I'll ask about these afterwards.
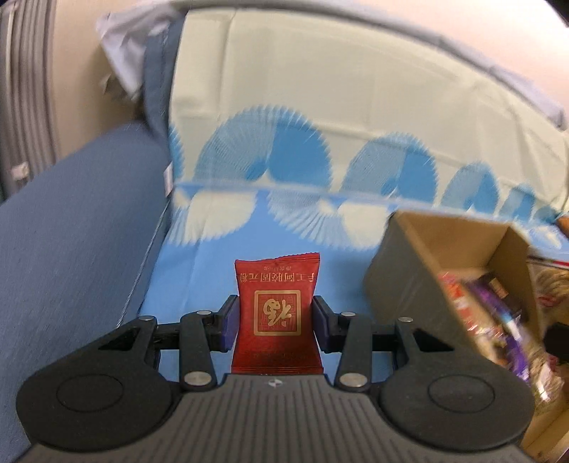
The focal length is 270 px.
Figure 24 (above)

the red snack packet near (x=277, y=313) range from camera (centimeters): 15
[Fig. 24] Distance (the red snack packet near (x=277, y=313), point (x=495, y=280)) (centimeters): 42
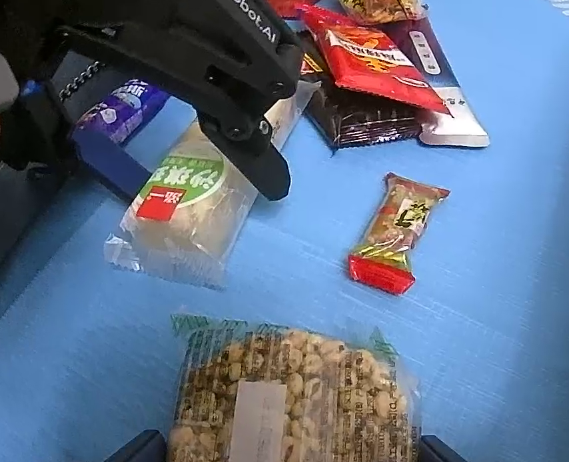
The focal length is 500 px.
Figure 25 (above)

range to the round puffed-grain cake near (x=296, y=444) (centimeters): 11
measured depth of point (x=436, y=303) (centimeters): 20
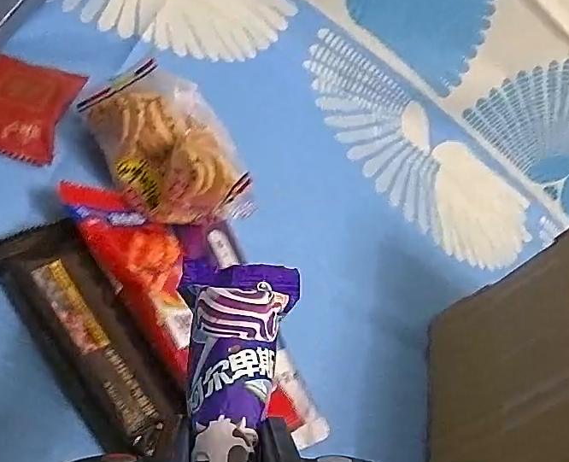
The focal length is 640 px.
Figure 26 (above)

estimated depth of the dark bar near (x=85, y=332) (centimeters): 23
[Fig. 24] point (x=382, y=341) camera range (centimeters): 9
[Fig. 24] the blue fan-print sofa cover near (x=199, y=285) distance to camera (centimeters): 35
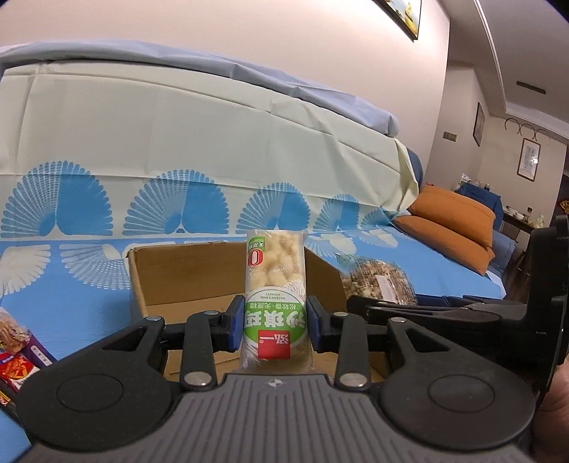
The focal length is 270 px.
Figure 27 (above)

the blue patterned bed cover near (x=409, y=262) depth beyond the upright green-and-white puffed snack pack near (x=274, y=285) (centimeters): 70
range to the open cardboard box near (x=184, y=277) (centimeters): 38
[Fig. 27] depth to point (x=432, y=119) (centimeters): 161
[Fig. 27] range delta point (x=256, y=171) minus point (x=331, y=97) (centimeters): -17
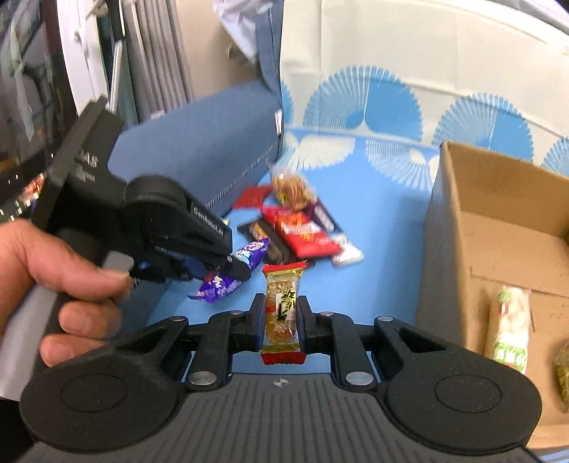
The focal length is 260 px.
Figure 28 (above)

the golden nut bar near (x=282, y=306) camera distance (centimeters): 12
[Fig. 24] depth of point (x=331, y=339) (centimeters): 10
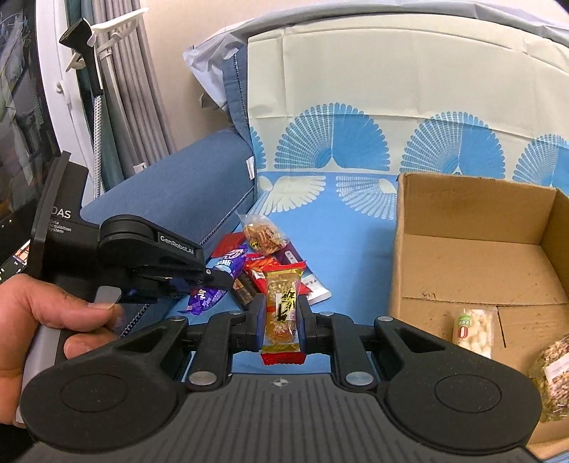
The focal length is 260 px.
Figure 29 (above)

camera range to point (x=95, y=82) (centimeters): 50
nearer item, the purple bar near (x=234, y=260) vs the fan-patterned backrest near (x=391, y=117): purple bar
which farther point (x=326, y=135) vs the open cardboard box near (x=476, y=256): point (x=326, y=135)
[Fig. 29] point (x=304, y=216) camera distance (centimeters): 54
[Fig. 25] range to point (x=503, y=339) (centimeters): 19
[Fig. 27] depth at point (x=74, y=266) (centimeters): 41
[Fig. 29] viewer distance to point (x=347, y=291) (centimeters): 35
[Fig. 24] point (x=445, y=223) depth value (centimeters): 32
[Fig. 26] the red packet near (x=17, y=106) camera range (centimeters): 29
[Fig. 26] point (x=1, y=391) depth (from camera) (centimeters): 22
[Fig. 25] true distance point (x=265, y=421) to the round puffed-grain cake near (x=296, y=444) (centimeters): 1
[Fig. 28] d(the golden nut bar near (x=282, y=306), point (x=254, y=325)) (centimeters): 3
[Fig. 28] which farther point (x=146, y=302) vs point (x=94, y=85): point (x=94, y=85)
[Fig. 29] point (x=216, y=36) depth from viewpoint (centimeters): 58
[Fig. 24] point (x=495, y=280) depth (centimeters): 33
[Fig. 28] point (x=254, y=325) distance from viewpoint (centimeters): 9
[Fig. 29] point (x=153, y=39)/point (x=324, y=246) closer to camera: point (x=324, y=246)
